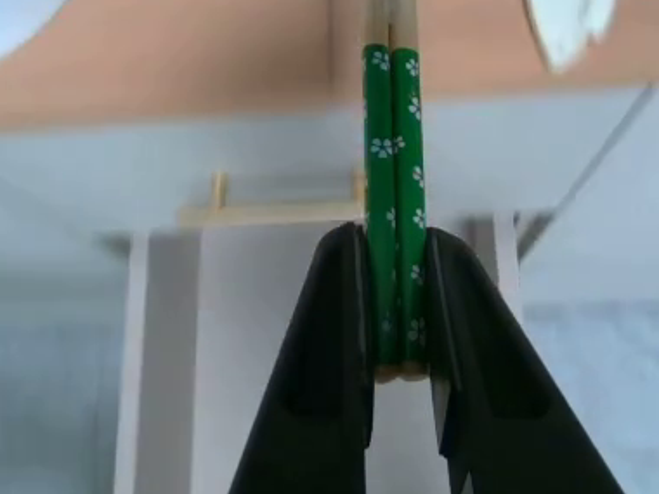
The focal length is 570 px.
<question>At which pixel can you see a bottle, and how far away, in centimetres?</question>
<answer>Not found.</answer>
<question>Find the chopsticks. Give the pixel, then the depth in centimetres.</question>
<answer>(389, 106), 13.7 cm</answer>
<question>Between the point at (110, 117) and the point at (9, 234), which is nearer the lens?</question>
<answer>The point at (110, 117).</answer>
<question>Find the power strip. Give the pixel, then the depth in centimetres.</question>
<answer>Not in the image.</answer>
